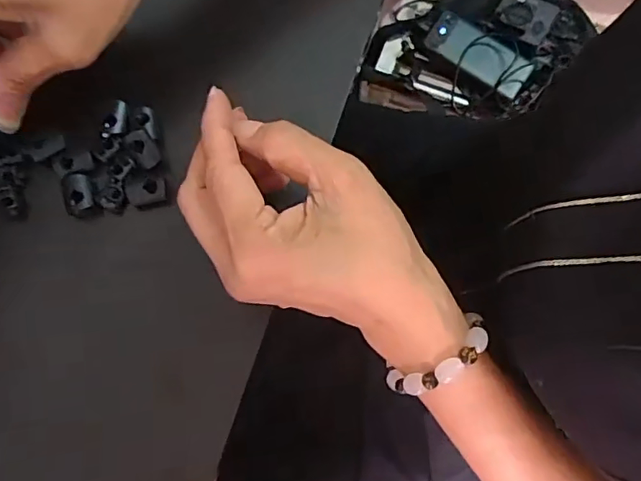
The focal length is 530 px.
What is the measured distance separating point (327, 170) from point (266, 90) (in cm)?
19.5

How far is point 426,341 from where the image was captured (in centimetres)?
24.7

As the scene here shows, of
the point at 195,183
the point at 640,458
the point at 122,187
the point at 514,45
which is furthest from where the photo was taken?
the point at 514,45

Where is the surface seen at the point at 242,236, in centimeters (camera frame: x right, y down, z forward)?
(-3.1, -0.2, 21.3)

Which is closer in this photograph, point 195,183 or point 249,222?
point 249,222

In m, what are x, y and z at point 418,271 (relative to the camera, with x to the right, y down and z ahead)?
(0.043, 0.014, 0.236)

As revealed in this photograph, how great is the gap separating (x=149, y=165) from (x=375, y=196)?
123mm

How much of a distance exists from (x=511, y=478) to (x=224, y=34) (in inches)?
12.38

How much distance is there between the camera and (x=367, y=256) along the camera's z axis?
0.224 metres

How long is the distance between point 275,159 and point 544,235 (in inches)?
4.68

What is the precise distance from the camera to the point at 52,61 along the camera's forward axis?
246 mm

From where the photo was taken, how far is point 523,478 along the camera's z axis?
26.2 centimetres

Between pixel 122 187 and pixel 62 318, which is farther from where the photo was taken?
pixel 62 318

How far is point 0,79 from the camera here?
0.830 ft

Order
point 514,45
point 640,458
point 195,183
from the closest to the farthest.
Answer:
point 640,458, point 195,183, point 514,45

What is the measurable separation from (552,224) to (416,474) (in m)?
0.344

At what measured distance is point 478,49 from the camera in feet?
2.392

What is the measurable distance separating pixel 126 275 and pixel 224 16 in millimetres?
177

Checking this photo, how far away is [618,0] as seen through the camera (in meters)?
1.046

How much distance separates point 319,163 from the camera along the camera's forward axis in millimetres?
228

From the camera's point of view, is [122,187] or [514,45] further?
[514,45]

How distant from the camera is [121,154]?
278 mm

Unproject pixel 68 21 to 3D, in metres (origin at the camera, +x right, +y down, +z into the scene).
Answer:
(-0.112, -0.097, 0.236)
